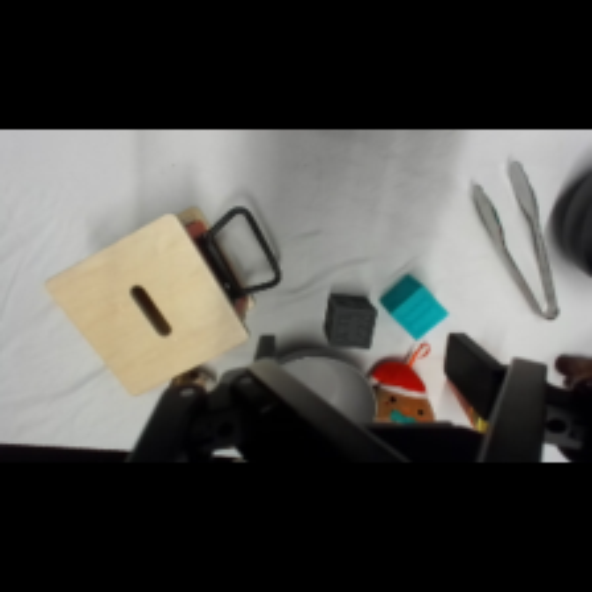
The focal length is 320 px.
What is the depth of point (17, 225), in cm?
40.5
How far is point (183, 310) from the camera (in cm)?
34.1
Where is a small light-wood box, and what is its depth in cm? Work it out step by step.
Location: (112, 297)
Edge pixels: (112, 247), (182, 372)
Apparent span = √((182 − 112)² + (372 − 247)²) = 143 px
Physical span ≈ 15.1 cm
Distance = focal length × physical span ÷ apparent span = 320 × 15.1 ÷ 143 = 33.8 cm
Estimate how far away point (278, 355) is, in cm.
48.7
